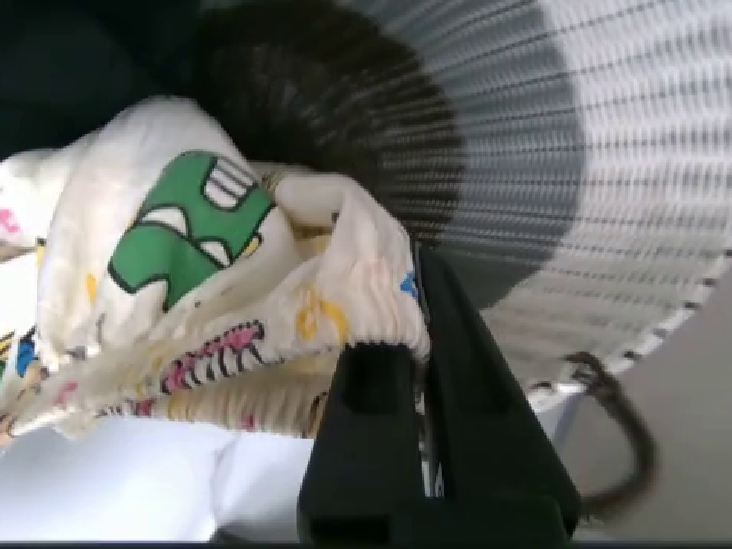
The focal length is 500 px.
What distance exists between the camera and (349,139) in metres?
0.648

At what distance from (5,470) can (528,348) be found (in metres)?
0.550

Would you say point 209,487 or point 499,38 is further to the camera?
point 209,487

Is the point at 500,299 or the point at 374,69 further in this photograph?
the point at 374,69

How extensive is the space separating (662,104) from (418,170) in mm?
283

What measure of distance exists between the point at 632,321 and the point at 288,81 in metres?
0.454

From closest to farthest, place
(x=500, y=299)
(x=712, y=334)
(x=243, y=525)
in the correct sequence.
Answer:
(x=500, y=299)
(x=243, y=525)
(x=712, y=334)

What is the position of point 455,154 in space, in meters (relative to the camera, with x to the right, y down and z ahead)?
(0.109, -0.146, 0.601)

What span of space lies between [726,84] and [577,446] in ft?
2.472

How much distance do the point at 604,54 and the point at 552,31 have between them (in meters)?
0.048

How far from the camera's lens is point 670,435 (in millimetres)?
844

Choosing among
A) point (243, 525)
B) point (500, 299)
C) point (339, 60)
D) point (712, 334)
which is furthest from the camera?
point (712, 334)

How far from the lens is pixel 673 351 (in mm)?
901

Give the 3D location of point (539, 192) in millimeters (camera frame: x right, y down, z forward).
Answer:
(184, -87, 522)

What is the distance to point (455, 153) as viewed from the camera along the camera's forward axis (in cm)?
60.0

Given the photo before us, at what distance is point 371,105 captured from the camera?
0.608m

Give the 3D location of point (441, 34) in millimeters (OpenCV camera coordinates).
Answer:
(74, -237, 484)

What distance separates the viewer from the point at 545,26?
424 millimetres

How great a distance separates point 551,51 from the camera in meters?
0.441

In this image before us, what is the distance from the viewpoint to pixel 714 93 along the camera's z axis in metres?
0.383

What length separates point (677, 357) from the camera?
0.890 metres

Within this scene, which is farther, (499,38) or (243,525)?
(243,525)

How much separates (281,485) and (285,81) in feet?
1.718
